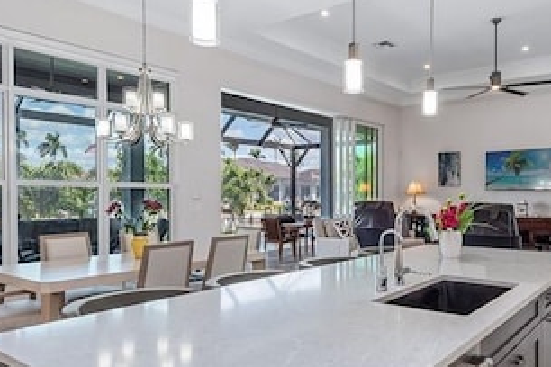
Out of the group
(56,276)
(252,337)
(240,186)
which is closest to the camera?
(252,337)

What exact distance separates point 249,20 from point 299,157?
4.52 m

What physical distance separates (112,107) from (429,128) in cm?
621

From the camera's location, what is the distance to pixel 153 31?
572cm

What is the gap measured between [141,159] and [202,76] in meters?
1.29

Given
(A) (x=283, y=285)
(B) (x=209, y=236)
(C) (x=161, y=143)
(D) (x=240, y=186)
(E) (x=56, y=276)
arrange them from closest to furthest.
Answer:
(A) (x=283, y=285), (E) (x=56, y=276), (C) (x=161, y=143), (B) (x=209, y=236), (D) (x=240, y=186)

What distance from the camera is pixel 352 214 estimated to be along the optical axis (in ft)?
29.3

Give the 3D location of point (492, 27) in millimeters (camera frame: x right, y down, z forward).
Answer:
(2860, -2034, 5949)

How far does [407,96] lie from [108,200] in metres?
6.10

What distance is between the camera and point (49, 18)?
196 inches

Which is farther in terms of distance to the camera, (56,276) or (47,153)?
(47,153)

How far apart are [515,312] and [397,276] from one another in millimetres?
612

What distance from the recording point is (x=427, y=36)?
258 inches

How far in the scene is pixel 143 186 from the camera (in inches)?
227

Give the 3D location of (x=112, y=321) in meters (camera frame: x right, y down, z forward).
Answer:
(-0.52, 0.46, 1.67)

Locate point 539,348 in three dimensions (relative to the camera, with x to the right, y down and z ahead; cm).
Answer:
(116, 72, 190)

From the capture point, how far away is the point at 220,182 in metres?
6.24

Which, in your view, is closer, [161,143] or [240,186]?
[161,143]

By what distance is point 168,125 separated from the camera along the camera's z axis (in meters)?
4.41

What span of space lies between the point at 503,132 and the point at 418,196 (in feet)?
6.77

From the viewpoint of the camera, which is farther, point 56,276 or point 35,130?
point 35,130

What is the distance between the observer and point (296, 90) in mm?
7440

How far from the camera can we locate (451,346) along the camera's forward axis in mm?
1218
